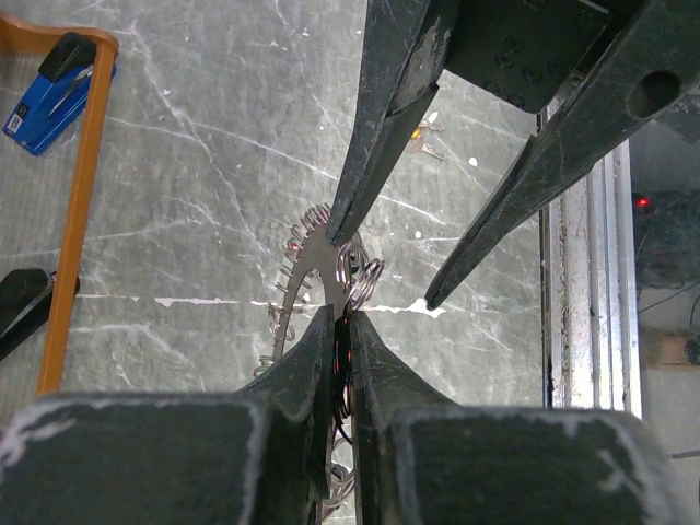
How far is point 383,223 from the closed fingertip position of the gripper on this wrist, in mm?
344

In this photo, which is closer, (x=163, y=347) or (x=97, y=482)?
(x=97, y=482)

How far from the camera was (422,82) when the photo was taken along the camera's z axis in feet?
0.415

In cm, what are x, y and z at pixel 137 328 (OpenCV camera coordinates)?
(-24.2, 7.2, 48.7)

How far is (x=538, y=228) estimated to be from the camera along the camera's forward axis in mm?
474

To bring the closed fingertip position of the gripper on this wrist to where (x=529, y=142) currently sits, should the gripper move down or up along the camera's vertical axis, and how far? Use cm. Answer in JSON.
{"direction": "up", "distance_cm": 5.0}

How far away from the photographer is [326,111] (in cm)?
51.4

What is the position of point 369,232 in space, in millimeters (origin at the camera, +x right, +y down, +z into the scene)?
(23, -37, 485)

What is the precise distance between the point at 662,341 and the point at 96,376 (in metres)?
0.621

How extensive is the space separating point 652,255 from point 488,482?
539mm

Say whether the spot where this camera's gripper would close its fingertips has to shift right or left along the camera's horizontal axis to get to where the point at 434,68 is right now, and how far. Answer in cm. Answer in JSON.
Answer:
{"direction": "right", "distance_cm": 2.5}

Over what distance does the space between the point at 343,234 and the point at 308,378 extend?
5.4 cm

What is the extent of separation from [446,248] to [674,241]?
25.0cm

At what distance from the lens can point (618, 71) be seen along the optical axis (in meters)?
0.088

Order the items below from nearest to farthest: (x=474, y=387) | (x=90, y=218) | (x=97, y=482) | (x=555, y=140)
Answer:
(x=97, y=482) < (x=555, y=140) < (x=474, y=387) < (x=90, y=218)

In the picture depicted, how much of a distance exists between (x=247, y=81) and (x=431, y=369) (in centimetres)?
40.7

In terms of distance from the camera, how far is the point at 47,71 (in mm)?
486

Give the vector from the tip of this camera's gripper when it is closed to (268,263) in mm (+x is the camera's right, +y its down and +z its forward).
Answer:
(-93, -21, 339)

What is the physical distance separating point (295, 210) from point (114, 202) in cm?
22.4

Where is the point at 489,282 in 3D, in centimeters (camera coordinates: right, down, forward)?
(15.3, 1.9, 46.7)

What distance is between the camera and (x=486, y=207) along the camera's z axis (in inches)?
4.58

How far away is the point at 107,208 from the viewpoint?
0.514 m

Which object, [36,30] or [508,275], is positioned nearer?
[508,275]

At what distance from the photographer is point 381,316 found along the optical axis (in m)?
0.468

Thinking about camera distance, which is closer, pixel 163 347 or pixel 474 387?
pixel 474 387

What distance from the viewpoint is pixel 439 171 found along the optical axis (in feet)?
1.612

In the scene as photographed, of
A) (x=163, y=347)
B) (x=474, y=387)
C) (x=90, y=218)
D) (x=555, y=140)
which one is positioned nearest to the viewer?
(x=555, y=140)
